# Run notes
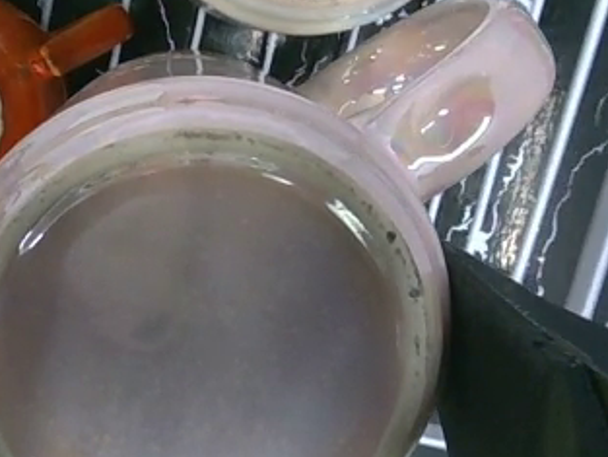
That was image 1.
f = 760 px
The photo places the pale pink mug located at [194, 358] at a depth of 4.6 inches.
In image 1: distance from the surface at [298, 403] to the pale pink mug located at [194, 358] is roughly 0.7 inches
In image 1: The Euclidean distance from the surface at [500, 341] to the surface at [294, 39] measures 8.9 inches.
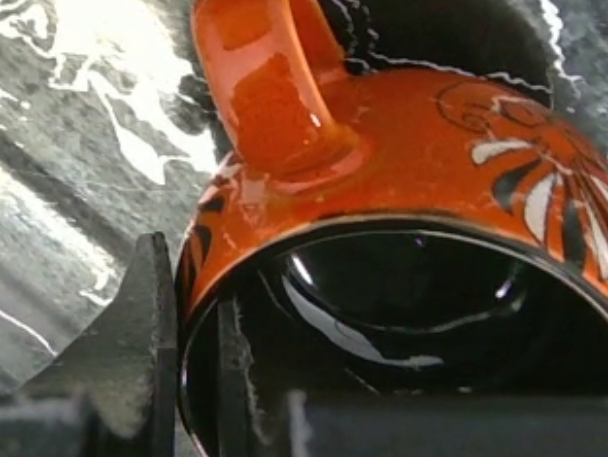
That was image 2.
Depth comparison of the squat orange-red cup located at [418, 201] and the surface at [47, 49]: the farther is the surface at [47, 49].
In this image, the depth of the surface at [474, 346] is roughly 6.1 inches.
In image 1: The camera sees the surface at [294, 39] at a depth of 12.4 inches.
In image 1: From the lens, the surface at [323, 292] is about 4.6 inches away.
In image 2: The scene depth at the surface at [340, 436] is 1.6 inches.
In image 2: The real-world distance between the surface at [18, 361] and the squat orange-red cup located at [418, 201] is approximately 5.7 inches.
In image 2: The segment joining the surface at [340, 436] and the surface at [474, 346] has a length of 4.6 inches.
